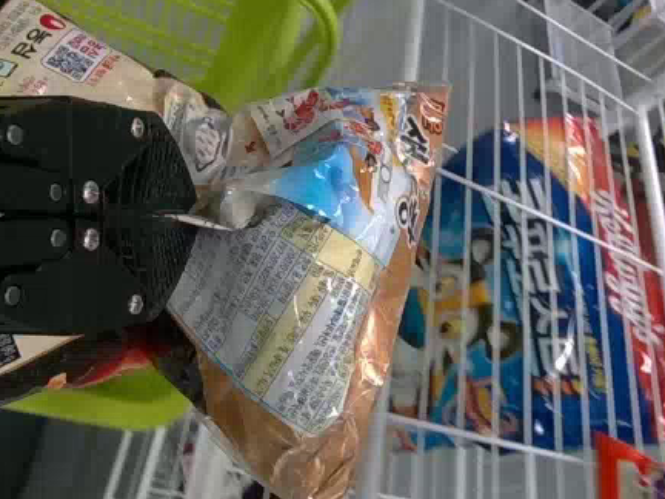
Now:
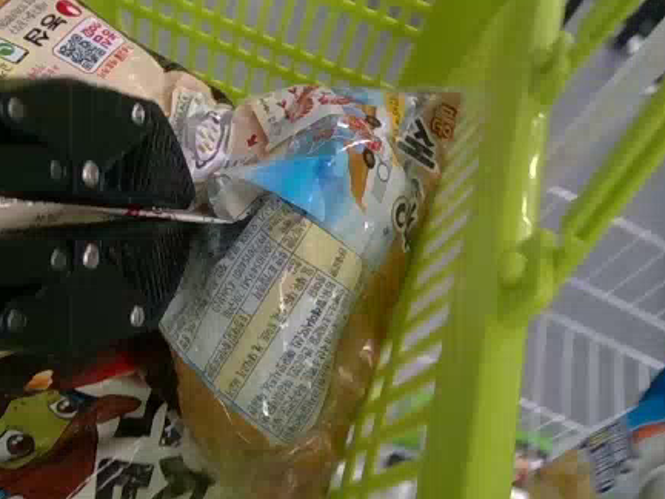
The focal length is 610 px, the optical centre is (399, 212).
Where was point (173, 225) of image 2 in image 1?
on the gripper
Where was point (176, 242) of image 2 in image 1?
on the gripper
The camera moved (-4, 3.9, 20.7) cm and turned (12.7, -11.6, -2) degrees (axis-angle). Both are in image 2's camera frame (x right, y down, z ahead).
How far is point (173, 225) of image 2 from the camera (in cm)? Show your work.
In image 1: it moves with the camera, so can't triangulate
Depth by eye ≈ 15.8 cm
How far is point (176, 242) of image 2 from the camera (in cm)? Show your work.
In image 1: it moves with the camera, so can't triangulate
Depth by eye ≈ 15.8 cm
